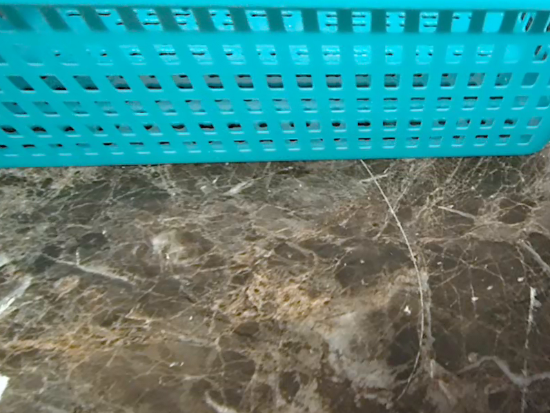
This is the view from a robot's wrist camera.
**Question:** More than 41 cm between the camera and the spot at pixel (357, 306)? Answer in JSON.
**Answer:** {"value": false}

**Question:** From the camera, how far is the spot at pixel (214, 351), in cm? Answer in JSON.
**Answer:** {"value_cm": 18.5}

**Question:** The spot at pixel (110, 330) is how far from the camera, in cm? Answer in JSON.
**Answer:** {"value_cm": 19.7}

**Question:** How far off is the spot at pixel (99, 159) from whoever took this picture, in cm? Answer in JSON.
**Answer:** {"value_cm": 23.7}

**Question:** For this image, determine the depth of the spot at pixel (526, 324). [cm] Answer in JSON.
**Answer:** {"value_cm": 16.6}

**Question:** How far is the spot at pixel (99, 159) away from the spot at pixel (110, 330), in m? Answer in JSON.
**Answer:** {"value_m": 0.075}

